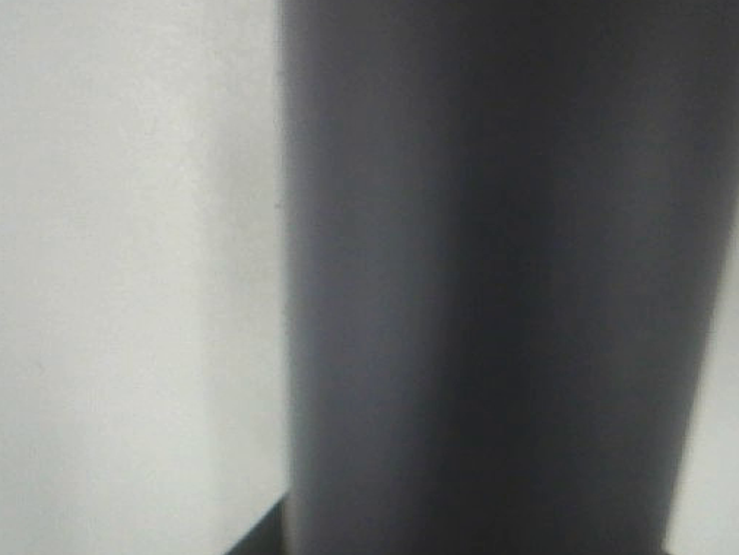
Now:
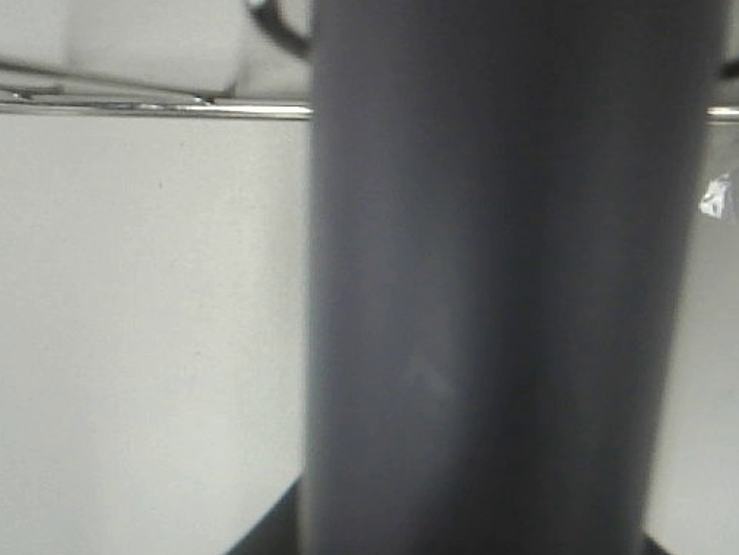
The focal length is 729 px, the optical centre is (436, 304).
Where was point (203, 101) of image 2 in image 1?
out of view
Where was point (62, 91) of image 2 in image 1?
out of view
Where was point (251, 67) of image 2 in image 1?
out of view
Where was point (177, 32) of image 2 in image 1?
out of view
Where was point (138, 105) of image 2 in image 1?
out of view
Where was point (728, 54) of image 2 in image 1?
out of view
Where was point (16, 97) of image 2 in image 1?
out of view
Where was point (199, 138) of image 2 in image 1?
out of view
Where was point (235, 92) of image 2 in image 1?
out of view
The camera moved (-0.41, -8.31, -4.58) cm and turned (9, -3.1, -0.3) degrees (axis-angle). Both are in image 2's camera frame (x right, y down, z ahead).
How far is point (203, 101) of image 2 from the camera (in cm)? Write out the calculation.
Match in image 1: out of view, so can't triangulate
Estimated depth ≈ 15.6 cm
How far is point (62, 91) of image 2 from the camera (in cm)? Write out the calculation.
Match in image 1: out of view, so can't triangulate
Estimated depth ≈ 15.7 cm
